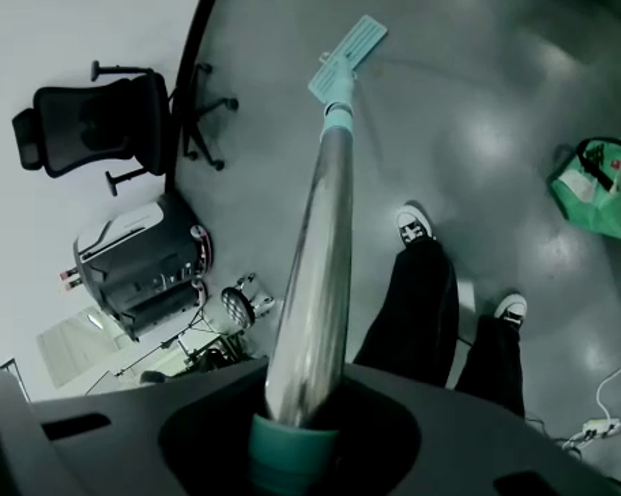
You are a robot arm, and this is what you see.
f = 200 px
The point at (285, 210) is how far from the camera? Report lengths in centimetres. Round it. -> I'd estimate 104 centimetres.
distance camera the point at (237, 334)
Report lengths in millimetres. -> 2094 millimetres, roughly.
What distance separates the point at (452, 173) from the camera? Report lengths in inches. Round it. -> Estimated at 22 inches.
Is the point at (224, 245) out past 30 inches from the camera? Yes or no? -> Yes.
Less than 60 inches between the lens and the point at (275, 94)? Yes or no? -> Yes.
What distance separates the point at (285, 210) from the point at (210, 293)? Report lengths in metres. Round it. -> 1.68 metres or so.
